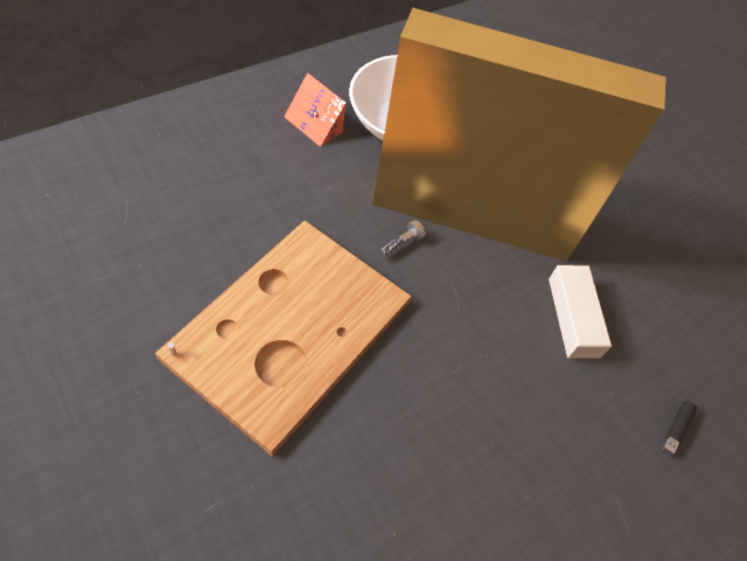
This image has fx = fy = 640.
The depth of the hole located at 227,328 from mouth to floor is 0.5 cm.
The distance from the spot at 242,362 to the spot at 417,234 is 20.3 cm.
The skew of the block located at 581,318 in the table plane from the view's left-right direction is 87 deg.
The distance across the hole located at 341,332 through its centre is 0.9 cm.
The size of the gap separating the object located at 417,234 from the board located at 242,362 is 2.1 cm.
